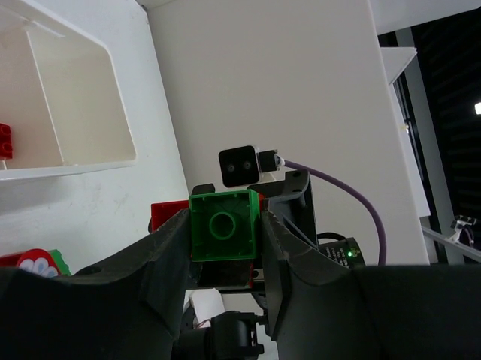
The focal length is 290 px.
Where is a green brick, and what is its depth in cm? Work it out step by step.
Position in the image: (224, 217)
Endpoints: (223, 192), (227, 258)
Size in pixels = √((227 − 223)² + (258 − 192)²) = 66 px
Physical size ≈ 3.1 cm
Distance = focal length × physical size ÷ size in pixels = 290 × 3.1 ÷ 66 = 13.6 cm
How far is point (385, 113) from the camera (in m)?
0.715
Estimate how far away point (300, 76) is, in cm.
73.7
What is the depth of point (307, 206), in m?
0.243
